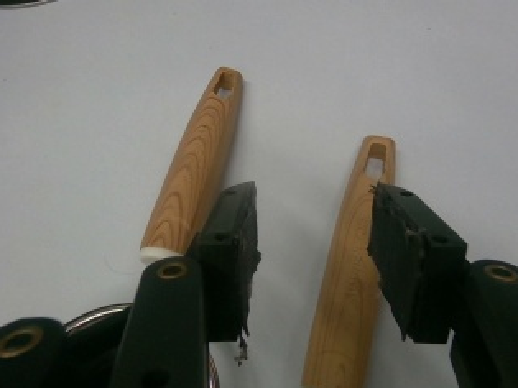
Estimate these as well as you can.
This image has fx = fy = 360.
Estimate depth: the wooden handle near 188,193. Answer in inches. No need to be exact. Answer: The wooden handle near 188,193 has a depth from the camera of 6 inches.
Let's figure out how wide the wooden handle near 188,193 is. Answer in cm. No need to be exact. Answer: The wooden handle near 188,193 is approximately 2 centimetres in width.
